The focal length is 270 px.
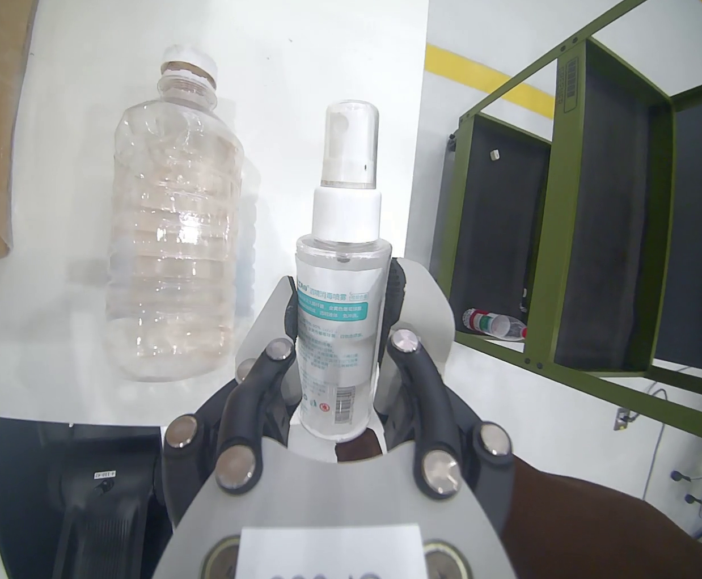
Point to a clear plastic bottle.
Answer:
[172, 231]

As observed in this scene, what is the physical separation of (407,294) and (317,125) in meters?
0.167

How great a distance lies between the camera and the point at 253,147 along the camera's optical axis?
0.189 metres

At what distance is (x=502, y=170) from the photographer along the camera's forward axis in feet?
2.696

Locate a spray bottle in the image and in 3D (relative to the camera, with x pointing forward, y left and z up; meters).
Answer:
(345,238), at (0.099, 0.003, 0.018)

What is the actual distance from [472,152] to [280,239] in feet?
2.639

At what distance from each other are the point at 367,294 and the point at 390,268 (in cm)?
1.8

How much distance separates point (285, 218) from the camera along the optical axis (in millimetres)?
199

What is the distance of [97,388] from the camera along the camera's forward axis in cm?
17.4

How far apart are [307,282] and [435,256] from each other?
874mm

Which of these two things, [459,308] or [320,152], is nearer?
[320,152]

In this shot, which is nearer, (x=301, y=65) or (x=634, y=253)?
(x=301, y=65)

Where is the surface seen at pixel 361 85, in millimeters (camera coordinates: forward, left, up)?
(206, -7, 162)

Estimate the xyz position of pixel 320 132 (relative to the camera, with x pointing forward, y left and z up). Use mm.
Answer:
(201, 25, 119)

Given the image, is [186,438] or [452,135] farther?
[452,135]

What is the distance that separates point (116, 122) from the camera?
0.540 feet

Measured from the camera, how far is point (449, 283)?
78.8 centimetres

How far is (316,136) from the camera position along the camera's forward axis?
0.657 ft

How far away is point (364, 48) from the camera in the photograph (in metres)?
0.204
